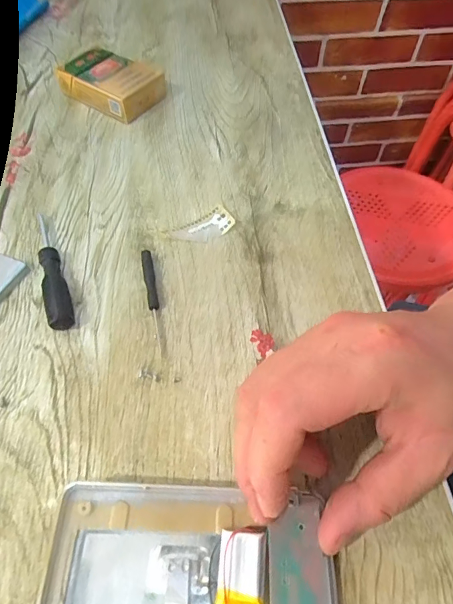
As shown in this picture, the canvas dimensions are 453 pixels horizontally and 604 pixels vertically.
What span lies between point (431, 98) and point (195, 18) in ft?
2.634

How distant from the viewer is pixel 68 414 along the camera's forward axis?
0.230 metres

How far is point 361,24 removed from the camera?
0.861 metres

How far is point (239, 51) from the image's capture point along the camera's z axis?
437mm

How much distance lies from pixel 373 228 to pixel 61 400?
2.065 ft

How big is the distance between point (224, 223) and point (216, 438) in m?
0.154

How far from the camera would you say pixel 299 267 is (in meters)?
0.285

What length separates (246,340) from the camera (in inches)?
10.01

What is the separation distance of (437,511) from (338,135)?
3.516ft

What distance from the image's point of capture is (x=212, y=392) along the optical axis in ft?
0.778

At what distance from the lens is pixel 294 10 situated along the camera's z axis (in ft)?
2.682

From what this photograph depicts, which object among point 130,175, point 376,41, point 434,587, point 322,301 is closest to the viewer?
point 434,587

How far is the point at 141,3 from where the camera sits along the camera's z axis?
50.4cm

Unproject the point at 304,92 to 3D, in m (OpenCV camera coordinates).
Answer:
(0.074, -0.200, 0.395)

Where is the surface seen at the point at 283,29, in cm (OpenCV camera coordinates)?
(6.2, -30.0, 45.6)

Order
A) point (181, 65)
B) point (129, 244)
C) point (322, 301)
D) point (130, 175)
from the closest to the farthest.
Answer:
point (322, 301)
point (129, 244)
point (130, 175)
point (181, 65)

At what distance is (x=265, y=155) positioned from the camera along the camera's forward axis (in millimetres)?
349

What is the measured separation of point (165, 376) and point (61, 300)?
0.273 ft

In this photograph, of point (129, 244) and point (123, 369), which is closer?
point (123, 369)

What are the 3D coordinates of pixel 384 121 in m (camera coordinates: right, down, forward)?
(0.409, -0.468, 1.075)

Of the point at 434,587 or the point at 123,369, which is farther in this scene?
the point at 123,369

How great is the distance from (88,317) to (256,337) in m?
0.107

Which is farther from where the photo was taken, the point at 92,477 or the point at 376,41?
the point at 376,41
